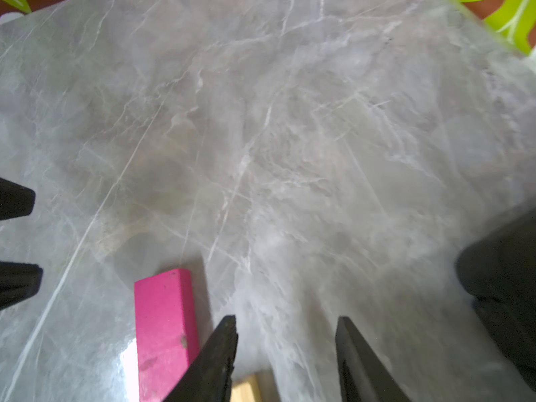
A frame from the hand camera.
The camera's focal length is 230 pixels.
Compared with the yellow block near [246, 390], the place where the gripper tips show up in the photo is higher.
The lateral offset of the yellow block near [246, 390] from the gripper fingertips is 2.1 centimeters to the left.
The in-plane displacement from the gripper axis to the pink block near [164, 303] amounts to 7.1 centimeters to the left and 2.0 centimeters down.
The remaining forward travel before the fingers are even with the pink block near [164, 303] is 2.9 centimeters.
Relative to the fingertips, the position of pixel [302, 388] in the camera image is lower.
